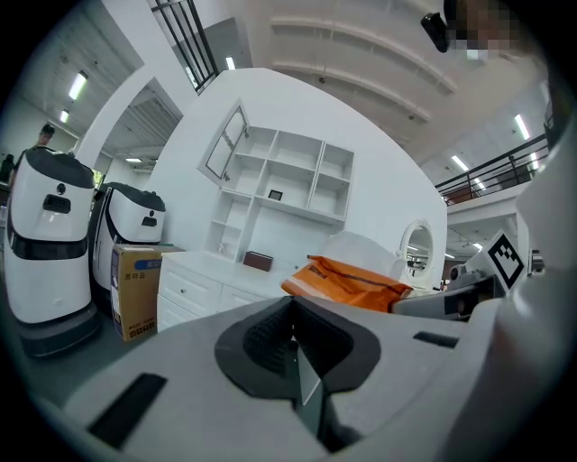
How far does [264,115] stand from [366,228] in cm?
170.0

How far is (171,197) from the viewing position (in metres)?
1.220

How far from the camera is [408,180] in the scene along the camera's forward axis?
1.300 m

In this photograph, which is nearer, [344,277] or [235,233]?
[344,277]

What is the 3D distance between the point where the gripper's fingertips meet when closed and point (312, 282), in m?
0.078

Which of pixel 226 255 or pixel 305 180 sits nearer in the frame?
pixel 226 255

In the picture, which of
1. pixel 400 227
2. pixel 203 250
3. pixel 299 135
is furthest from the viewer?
pixel 400 227

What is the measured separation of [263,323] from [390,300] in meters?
0.146

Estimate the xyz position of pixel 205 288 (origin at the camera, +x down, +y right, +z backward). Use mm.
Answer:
(276, -399, -556)

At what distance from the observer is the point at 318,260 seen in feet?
0.676

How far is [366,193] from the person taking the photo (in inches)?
49.70

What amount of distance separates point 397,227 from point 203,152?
7.523 ft

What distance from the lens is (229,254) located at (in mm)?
1084

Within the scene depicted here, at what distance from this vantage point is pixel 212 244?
3.389 feet

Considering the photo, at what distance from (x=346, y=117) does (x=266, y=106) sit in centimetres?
101.2

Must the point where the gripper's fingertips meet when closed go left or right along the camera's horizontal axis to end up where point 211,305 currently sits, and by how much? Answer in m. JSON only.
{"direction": "left", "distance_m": 0.379}

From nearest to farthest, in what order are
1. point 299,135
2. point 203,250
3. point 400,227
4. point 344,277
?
point 344,277, point 203,250, point 299,135, point 400,227

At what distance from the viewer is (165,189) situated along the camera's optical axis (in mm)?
1231

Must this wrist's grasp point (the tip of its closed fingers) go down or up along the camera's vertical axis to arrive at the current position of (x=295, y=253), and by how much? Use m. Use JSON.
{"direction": "down", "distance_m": 0.149}

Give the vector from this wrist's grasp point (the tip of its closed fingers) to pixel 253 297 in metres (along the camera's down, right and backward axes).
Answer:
(0.245, -0.166, -0.446)

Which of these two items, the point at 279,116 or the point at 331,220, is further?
the point at 279,116

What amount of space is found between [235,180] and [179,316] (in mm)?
1115

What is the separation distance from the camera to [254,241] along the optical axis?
1180 millimetres

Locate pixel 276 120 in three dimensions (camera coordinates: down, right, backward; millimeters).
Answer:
(-1258, -151, -1314)

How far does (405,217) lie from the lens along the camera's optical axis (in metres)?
1.252

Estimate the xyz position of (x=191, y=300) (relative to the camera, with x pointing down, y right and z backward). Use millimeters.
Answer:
(354, -487, -547)

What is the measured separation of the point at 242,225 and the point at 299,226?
0.519m
